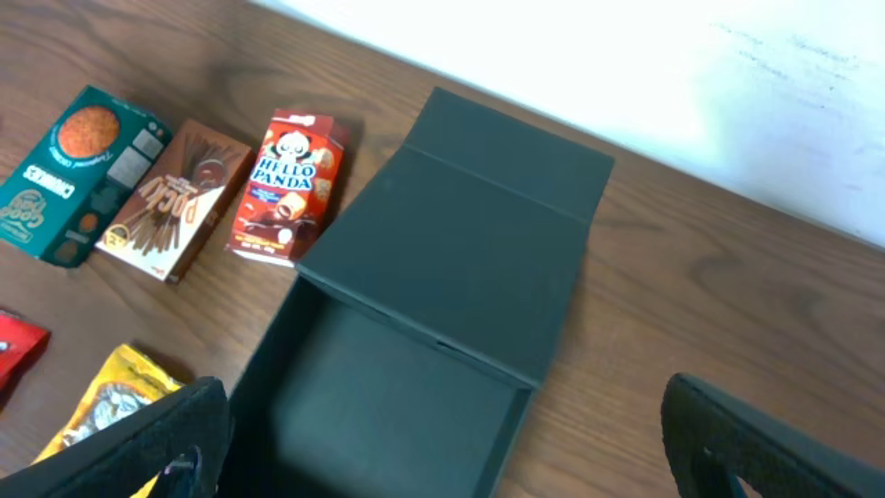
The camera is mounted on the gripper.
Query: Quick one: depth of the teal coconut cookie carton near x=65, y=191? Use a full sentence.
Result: Looking through the camera, the teal coconut cookie carton near x=65, y=191 is about 40.5 centimeters away.
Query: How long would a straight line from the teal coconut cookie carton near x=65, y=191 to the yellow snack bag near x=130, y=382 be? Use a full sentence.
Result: Measured point to point, the teal coconut cookie carton near x=65, y=191 and the yellow snack bag near x=130, y=382 are 18.6 centimeters apart.
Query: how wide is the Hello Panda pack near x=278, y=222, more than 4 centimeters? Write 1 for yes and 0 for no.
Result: 1
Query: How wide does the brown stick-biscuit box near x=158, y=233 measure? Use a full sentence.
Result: Measured across, the brown stick-biscuit box near x=158, y=233 comes to 8.2 centimeters.
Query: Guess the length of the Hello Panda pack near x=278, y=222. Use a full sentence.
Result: Based on the photo, the length of the Hello Panda pack near x=278, y=222 is estimated at 14.2 centimeters.
